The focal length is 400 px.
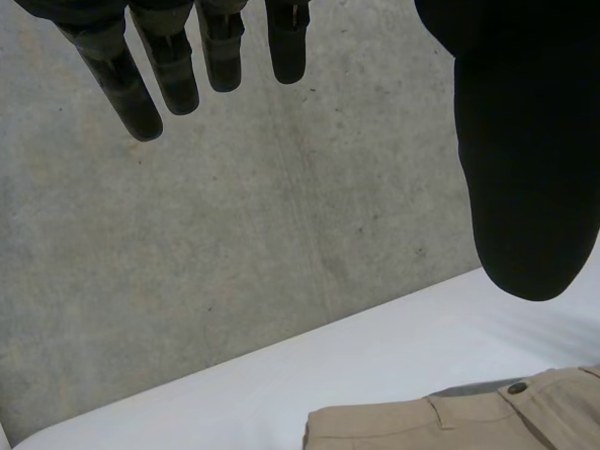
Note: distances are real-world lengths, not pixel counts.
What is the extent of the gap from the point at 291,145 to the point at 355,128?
0.127 metres

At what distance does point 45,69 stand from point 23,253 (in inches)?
11.40

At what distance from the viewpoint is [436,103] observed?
2.565 ft

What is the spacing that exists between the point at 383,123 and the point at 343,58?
0.466ft

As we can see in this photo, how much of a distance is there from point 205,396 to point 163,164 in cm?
38.0

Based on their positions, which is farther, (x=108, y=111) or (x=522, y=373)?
(x=108, y=111)

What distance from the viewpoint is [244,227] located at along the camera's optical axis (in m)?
0.706

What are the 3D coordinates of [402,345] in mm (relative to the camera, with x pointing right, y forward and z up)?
(154, 597, -182)

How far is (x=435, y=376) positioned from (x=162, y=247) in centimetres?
46.7

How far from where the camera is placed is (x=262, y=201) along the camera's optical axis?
0.711m

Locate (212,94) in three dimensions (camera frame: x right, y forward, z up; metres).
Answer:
(-0.148, 0.675, 0.222)

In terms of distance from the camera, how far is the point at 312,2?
2.323ft

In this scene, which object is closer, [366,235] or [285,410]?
[285,410]

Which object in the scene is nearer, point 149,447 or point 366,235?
point 149,447

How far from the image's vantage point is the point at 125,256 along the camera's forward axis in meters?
0.661

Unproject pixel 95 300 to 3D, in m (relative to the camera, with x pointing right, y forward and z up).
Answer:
(-0.338, 0.654, -0.126)

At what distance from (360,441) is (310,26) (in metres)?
0.656

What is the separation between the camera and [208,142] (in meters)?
0.681

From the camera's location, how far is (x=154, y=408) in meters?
0.608

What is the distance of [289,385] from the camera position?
57.3 centimetres

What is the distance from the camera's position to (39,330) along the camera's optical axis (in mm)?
636
